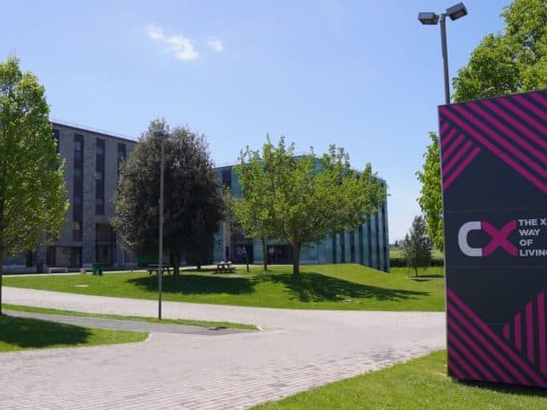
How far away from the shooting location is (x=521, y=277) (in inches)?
366

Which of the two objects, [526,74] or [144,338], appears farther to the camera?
[144,338]

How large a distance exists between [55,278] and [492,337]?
114 ft

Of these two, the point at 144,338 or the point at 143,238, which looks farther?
the point at 143,238

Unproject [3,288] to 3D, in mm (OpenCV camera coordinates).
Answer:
(-17519, 5396, 31697)

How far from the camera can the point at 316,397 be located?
775 cm

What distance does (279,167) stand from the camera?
3807cm

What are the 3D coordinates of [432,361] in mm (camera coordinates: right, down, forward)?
(3600, 3555, 11813)

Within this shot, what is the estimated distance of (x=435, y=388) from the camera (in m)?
8.79

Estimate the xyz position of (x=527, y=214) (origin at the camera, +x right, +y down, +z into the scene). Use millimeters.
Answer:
(4483, 161, 9323)

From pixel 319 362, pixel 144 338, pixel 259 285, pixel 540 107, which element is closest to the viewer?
pixel 540 107

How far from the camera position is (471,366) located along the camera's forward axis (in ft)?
31.5

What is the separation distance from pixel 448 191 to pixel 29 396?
8.22 metres

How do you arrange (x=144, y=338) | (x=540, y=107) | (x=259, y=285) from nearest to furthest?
(x=540, y=107)
(x=144, y=338)
(x=259, y=285)

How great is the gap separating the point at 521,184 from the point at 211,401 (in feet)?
21.6

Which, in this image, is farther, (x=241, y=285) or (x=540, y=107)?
(x=241, y=285)

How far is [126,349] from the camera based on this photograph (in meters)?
12.7

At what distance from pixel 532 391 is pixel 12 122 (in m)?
17.1

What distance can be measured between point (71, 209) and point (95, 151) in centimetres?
835

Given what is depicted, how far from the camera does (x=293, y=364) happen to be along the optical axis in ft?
35.7

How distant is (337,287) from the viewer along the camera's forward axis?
34.4m

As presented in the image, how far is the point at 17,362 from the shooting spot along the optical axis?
10.8 metres

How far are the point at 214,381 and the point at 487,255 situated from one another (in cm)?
546
